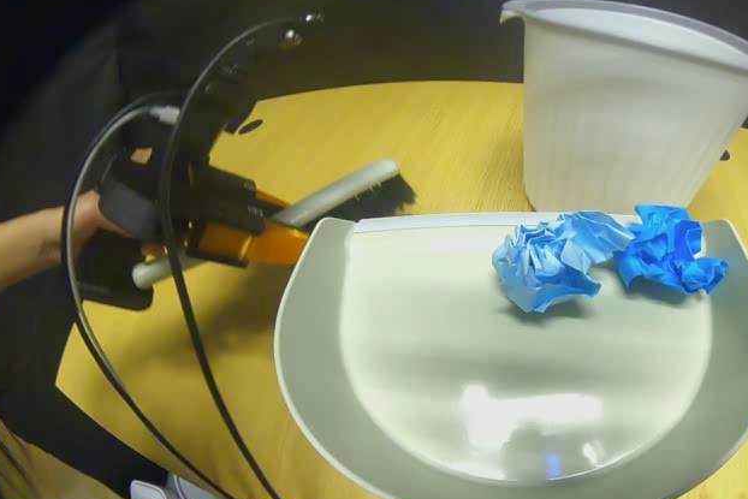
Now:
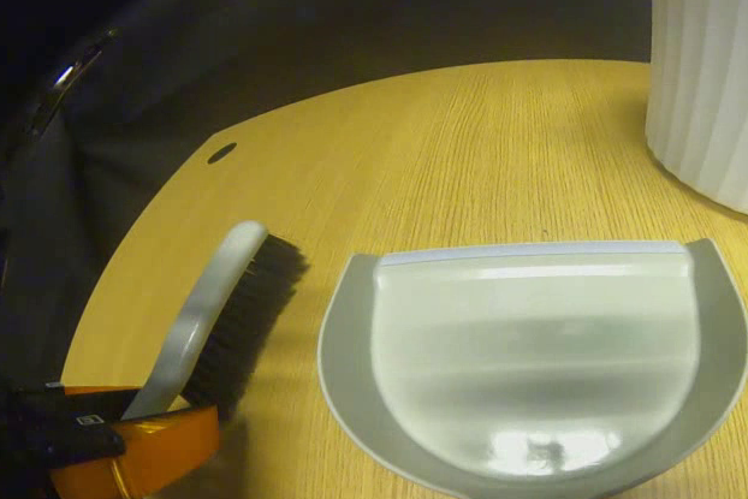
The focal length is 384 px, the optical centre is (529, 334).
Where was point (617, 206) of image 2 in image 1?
hidden
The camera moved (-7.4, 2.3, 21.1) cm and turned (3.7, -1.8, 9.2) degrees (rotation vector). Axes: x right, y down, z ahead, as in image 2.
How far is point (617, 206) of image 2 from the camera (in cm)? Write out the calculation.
In image 1: hidden, so can't triangulate
Depth ≈ 23.6 cm
